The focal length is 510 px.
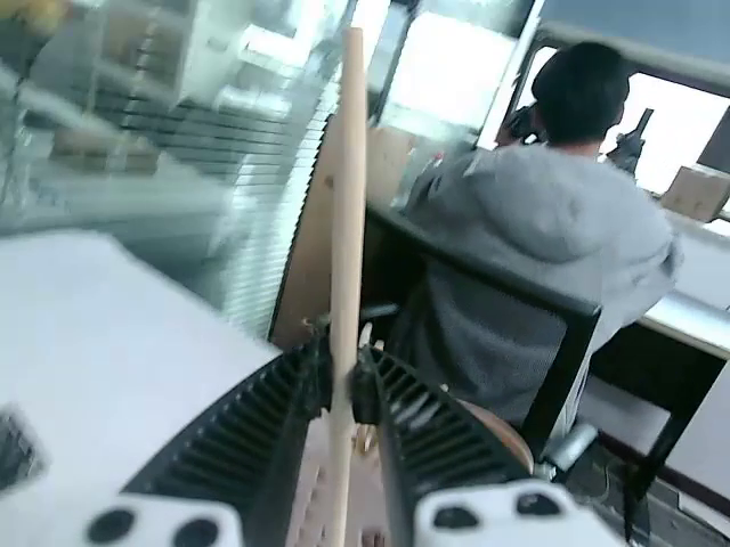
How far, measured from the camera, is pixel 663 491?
180.4 centimetres

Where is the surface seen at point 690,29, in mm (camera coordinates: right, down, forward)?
(1053, -819, 1713)

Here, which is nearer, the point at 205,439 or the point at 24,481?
the point at 205,439

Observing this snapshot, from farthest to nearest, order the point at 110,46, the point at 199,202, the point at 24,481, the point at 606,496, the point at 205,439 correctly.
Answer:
the point at 606,496
the point at 199,202
the point at 110,46
the point at 24,481
the point at 205,439

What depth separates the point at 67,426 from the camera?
41.8cm

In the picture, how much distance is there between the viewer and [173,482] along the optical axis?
0.082 metres

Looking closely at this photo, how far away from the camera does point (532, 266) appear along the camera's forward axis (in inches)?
33.40

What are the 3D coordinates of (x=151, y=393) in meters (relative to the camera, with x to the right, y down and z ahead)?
(-0.208, 0.111, 0.480)

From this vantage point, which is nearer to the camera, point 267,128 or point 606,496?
point 267,128

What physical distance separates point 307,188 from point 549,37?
4.124ft

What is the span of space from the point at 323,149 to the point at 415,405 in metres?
1.124

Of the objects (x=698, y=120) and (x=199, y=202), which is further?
(x=698, y=120)

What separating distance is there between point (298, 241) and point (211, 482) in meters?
1.134

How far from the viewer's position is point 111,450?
1.352 feet

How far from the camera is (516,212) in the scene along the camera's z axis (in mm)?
841

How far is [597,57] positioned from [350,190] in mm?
940

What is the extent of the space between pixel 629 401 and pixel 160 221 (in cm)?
170.3

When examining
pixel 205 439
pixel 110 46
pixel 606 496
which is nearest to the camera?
pixel 205 439

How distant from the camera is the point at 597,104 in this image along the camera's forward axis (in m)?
0.889

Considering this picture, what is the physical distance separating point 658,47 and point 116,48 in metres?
1.749

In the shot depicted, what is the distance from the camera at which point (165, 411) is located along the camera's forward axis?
0.465m

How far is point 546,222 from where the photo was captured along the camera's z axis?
2.713ft

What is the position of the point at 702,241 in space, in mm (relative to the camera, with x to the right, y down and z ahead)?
(1107, -112, 1750)
